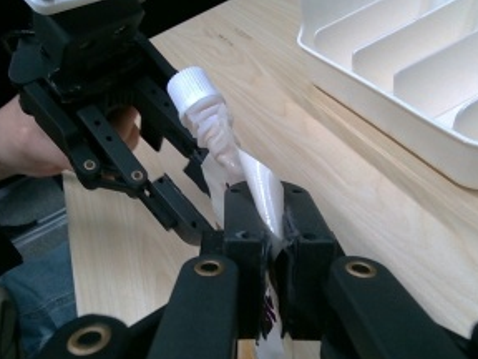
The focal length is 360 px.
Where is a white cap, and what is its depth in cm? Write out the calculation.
Position in the image: (191, 90)
Opposite edges: (173, 99), (209, 82)
Size in pixels = √((209 - 173)² + (99 - 82)²) = 40 px
Actual size ≈ 1.4 cm
Distance = focal length · actual size / size in pixels = 360 · 1.4 / 40 = 12.6 cm
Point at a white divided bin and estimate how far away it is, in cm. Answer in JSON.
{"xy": [445, 59], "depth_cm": 25.8}
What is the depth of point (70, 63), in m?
0.180
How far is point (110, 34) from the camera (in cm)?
18.2
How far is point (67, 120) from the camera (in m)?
0.184
